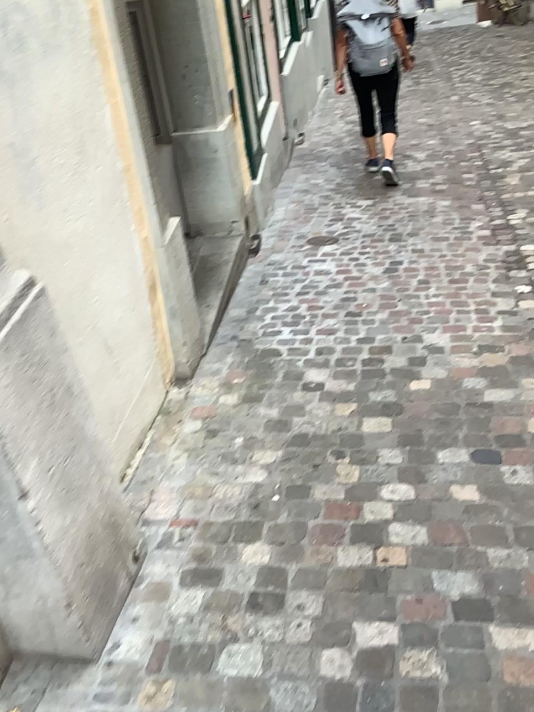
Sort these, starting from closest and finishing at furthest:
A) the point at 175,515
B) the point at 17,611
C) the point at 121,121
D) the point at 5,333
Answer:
the point at 5,333 < the point at 17,611 < the point at 175,515 < the point at 121,121

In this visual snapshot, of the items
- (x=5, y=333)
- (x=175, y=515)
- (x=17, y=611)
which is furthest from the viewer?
(x=175, y=515)

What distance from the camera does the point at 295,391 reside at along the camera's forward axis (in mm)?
3211

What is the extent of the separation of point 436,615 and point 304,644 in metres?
0.32

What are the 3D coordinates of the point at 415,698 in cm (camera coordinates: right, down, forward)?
(31, 71, 187)

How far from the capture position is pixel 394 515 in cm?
246

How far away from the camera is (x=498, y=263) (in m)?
4.28

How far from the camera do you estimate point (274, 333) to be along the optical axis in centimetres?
371

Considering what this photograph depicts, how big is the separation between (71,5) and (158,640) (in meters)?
1.70

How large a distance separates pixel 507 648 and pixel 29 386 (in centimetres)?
118

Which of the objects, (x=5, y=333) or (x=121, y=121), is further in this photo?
(x=121, y=121)

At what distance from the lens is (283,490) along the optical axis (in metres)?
2.62

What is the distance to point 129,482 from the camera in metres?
2.71

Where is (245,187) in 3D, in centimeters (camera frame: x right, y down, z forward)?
(-11, -91, 473)

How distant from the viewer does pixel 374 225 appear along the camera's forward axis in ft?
16.2

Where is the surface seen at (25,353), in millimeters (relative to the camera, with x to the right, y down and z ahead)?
(-502, -4, 1841)

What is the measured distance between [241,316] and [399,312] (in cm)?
69

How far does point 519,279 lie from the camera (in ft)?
13.3

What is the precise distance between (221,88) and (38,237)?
246cm

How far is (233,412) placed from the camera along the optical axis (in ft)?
10.2

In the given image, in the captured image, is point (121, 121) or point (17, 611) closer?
point (17, 611)

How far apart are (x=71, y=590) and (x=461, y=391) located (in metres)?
1.61
